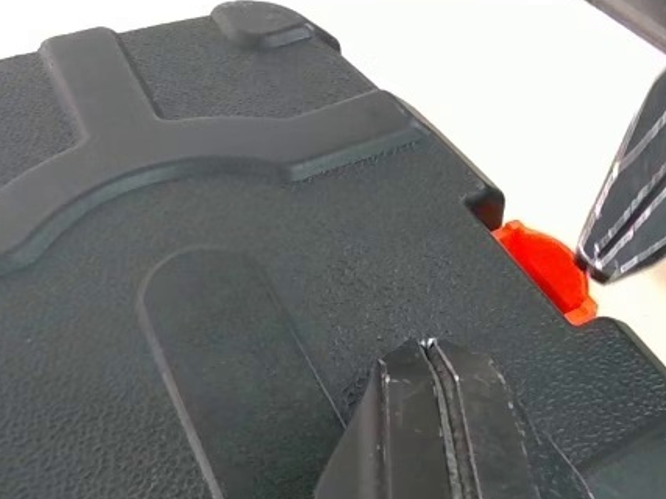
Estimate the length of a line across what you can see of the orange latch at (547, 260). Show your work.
Real size ≈ 2.6 cm
Edge pixels: (512, 220), (594, 314)
Size in pixels = √((594 - 512)² + (314 - 220)²) = 125 px
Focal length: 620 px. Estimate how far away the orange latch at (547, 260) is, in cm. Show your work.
Distance from the camera = focal length · real size / size in pixels = 620 · 2.6 / 125 = 12.9 cm
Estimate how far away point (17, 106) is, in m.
0.136
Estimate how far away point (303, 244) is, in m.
0.118
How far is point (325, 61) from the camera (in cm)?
15.1
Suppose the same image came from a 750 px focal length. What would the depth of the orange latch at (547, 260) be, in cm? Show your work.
Distance from the camera = focal length · real size / size in pixels = 750 · 2.6 / 125 = 15.6 cm
